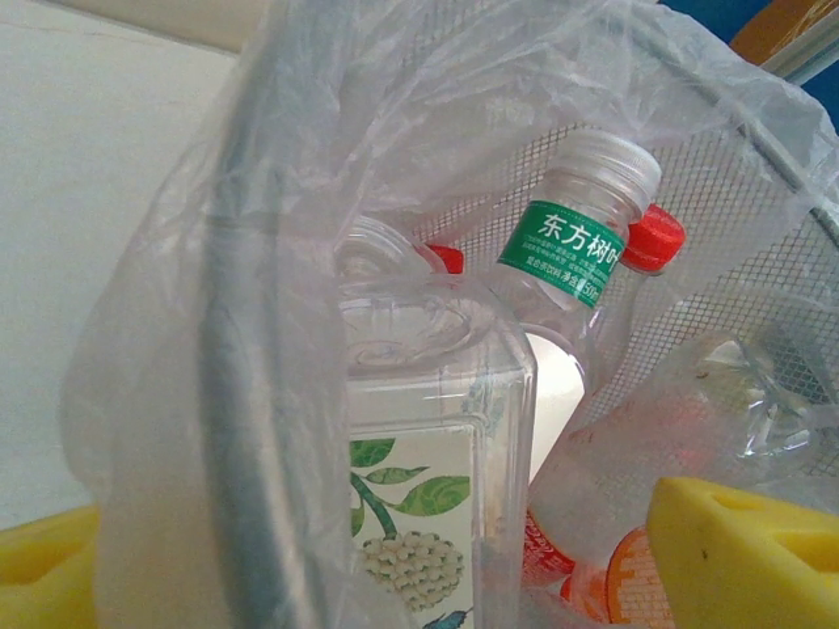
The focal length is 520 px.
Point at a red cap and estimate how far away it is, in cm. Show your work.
Location: (657, 236)
Edge pixels: (627, 265), (674, 219)
Span in the image = √((674 − 627)² + (265 − 219)²) = 66 px
Real span ≈ 2.4 cm
Depth = focal length × real span / span in the image = 520 × 2.4 / 66 = 18.9 cm
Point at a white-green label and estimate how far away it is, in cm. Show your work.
Location: (557, 245)
Edge pixels: (517, 226), (611, 272)
Span in the image = √((611 − 517)² + (272 − 226)²) = 105 px
Real span ≈ 3.8 cm
Depth = focal length × real span / span in the image = 520 × 3.8 / 105 = 18.8 cm
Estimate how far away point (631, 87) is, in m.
0.162
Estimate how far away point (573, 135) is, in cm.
17.9
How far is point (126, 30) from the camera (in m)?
0.403
